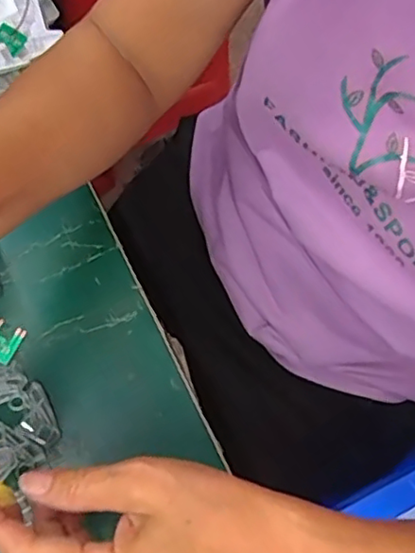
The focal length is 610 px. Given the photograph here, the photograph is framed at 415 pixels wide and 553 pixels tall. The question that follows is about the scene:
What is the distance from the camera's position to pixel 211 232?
0.505 metres

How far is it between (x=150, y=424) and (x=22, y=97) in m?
0.205

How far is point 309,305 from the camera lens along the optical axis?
1.490 ft

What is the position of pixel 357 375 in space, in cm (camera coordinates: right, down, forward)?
(10.7, 7.2, 45.4)

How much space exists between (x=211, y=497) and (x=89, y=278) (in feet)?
0.614

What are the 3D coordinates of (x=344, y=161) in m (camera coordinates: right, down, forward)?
(0.069, -0.059, 0.320)

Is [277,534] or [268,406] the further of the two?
[268,406]

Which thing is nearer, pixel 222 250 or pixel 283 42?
pixel 283 42

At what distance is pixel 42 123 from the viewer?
12.34 inches

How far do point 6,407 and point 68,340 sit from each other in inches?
2.24

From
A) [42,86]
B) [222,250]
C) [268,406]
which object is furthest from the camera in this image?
[268,406]

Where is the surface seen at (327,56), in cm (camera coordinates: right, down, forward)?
(5.4, -10.1, 28.5)

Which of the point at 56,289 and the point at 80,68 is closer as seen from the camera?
the point at 80,68

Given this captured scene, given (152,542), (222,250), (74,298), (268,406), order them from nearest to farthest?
1. (152,542)
2. (74,298)
3. (222,250)
4. (268,406)

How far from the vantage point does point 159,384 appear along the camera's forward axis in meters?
0.384

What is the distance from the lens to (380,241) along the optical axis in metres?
0.341

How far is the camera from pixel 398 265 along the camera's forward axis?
338 mm

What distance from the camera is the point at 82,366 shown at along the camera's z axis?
1.253 ft

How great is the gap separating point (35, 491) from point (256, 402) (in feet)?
1.132

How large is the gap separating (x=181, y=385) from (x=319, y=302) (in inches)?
4.94

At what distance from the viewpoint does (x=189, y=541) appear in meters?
0.262

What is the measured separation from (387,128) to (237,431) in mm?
377

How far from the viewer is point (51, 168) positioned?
0.318 meters
